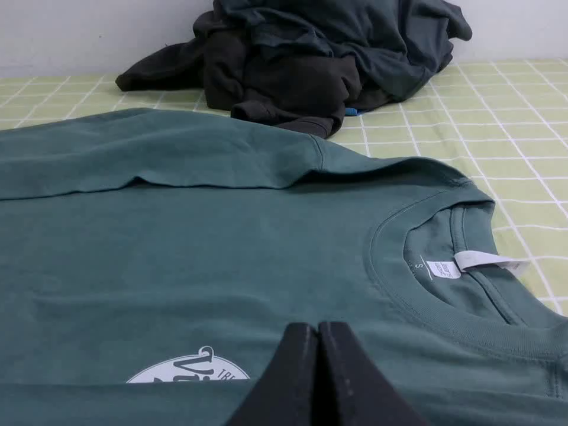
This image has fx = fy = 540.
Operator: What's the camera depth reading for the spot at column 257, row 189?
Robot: Roughly 469 millimetres.
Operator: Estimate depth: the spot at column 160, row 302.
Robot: Roughly 356 millimetres.
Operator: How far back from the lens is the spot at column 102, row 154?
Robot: Roughly 477 millimetres.
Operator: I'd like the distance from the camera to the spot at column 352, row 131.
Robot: Roughly 560 millimetres.
